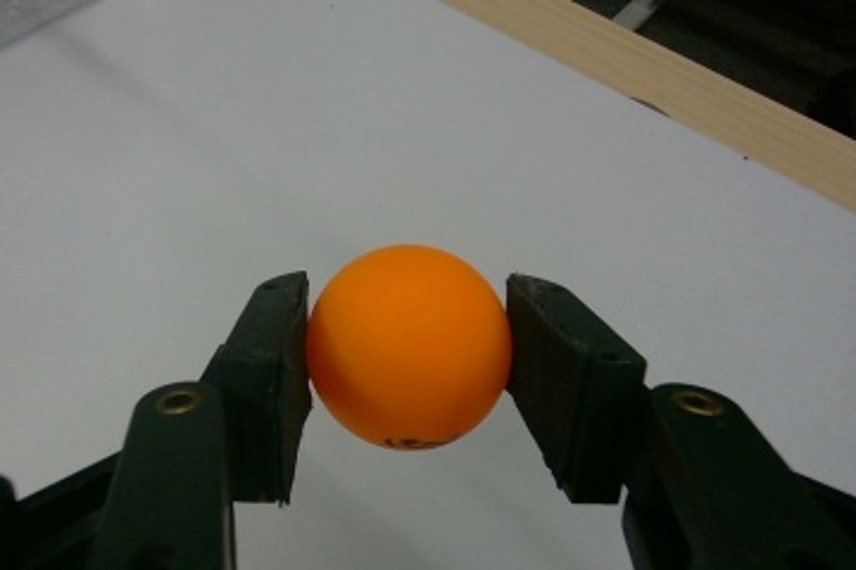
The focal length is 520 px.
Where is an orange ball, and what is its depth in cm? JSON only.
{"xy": [410, 345], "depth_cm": 8.4}
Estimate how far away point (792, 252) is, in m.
0.235
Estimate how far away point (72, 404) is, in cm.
18.3
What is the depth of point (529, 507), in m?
0.177
